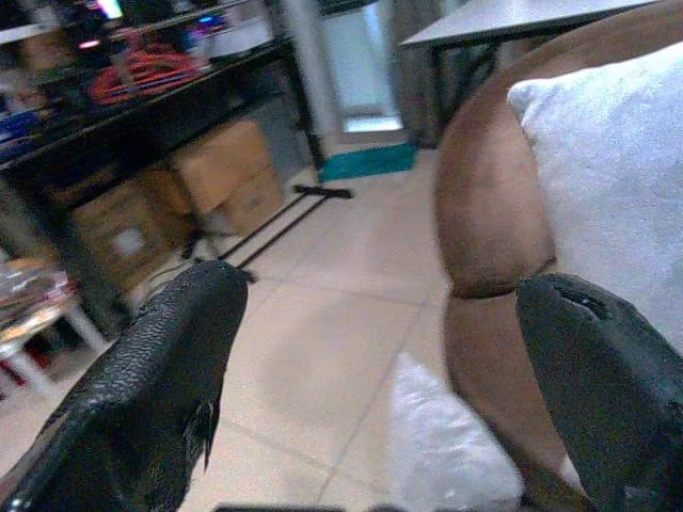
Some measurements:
### farther from camera: the surface at column 470, row 146 or the surface at column 348, row 425?
the surface at column 348, row 425

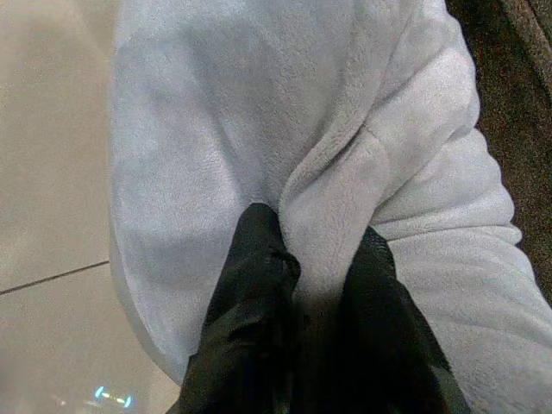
### farther from camera: the surface at column 313, row 135 or the surface at column 149, row 173?
the surface at column 149, row 173

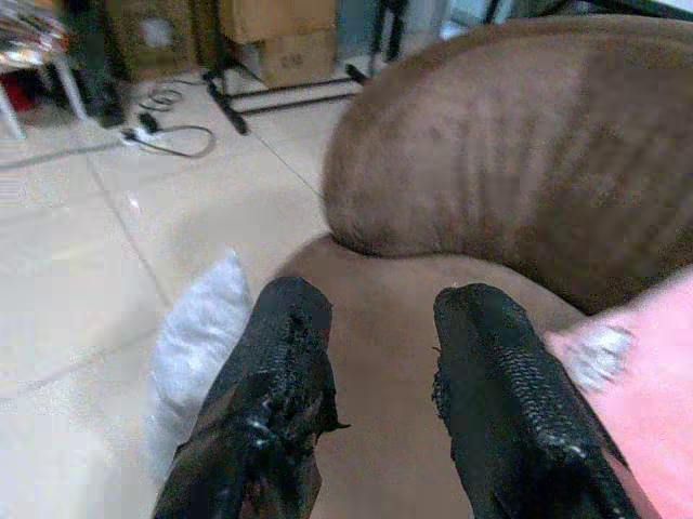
### farther from camera: the surface at column 519, row 202 or the surface at column 196, row 357?
the surface at column 519, row 202

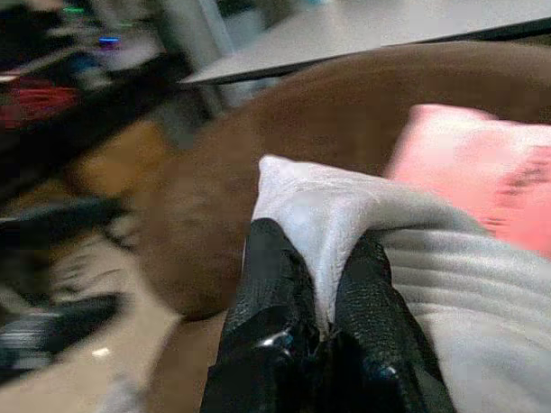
### farther from camera: the surface at column 497, row 191 or the surface at column 532, row 302?
the surface at column 497, row 191

